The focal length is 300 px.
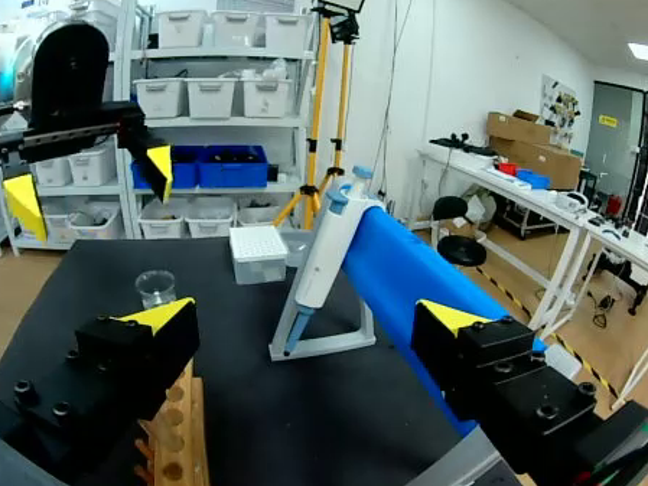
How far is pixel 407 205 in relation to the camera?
9.709ft

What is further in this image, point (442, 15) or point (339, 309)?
point (442, 15)

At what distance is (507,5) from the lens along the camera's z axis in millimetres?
2220

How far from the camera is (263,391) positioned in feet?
1.229

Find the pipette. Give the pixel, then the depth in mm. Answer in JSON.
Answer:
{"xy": [312, 263], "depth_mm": 283}

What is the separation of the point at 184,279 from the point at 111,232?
152.9 centimetres

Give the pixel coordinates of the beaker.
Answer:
(155,287)

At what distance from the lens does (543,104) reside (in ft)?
9.735

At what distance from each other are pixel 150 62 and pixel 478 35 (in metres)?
3.101

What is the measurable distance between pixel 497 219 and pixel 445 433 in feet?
10.693

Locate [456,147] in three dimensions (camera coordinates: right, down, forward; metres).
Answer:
(1.020, -0.689, 2.078)

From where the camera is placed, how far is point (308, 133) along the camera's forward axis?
172.7 cm

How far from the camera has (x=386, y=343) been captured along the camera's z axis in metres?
0.473

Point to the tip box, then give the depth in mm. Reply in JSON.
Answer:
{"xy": [256, 254], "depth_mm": 571}

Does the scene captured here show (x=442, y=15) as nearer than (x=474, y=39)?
Yes

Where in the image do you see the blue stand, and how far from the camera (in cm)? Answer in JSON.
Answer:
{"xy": [396, 279], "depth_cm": 22.0}

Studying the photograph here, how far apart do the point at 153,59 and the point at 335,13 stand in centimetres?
131.2

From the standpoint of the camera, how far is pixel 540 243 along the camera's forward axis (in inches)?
104.03

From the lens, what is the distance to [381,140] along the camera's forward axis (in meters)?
2.533

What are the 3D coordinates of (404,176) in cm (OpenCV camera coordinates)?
(77.8, -61.8, 279.4)

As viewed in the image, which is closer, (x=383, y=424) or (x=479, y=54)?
(x=383, y=424)
